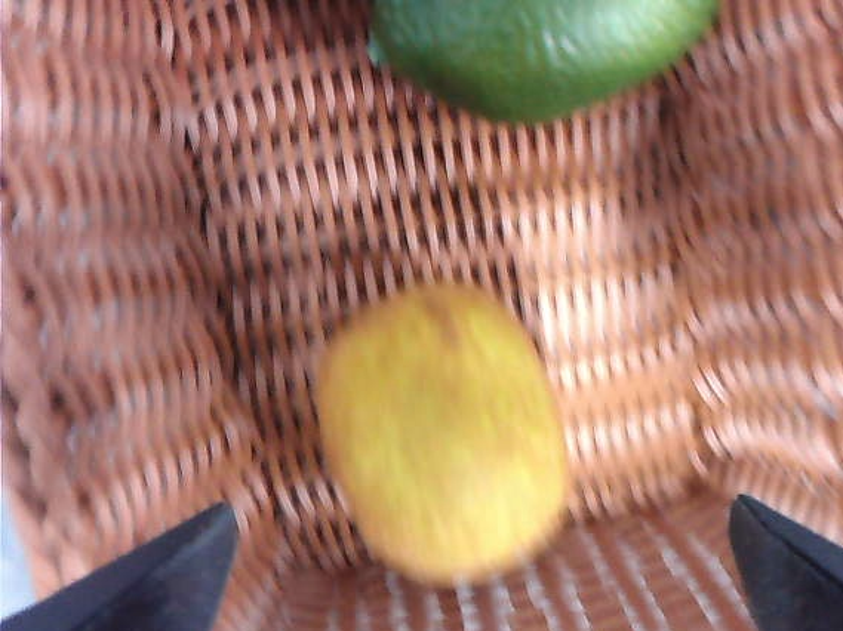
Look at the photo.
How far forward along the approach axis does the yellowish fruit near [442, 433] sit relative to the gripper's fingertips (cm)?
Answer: about 2.7 cm
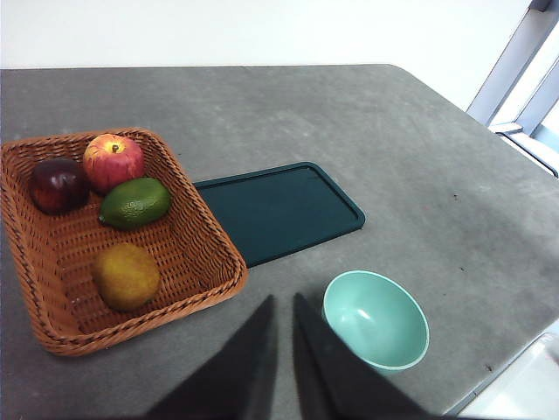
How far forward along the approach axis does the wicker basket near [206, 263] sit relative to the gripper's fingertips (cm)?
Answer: about 29.5 cm
